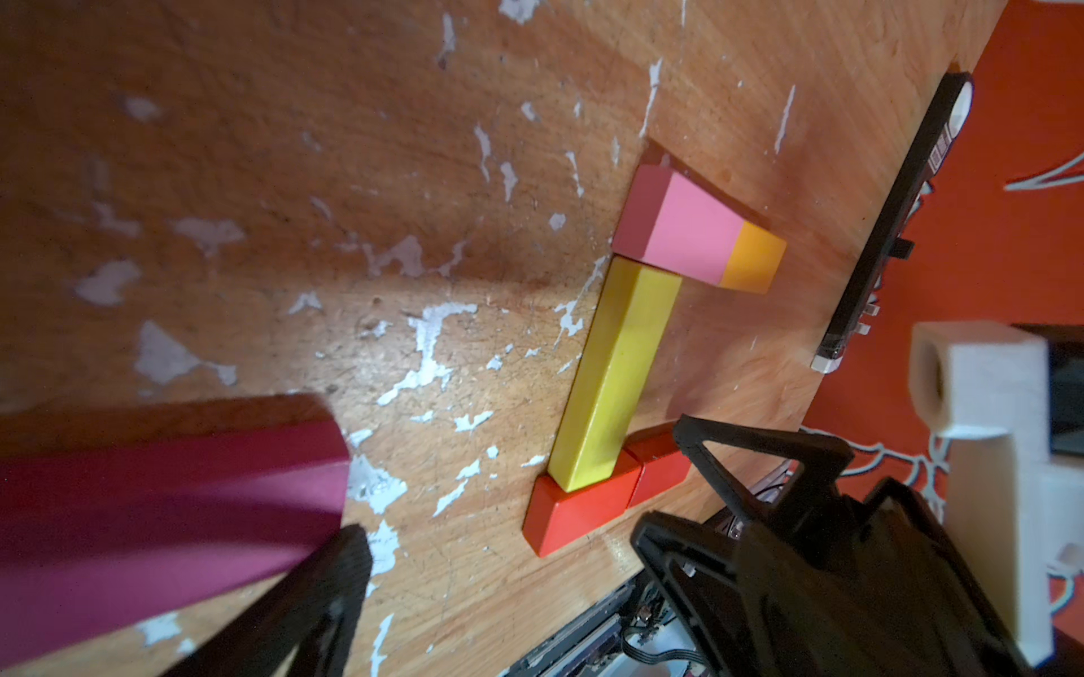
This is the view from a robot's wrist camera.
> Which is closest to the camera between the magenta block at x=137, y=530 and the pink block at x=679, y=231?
magenta block
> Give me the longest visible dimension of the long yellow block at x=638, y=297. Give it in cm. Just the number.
9
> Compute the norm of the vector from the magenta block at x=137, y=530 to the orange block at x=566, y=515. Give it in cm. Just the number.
13
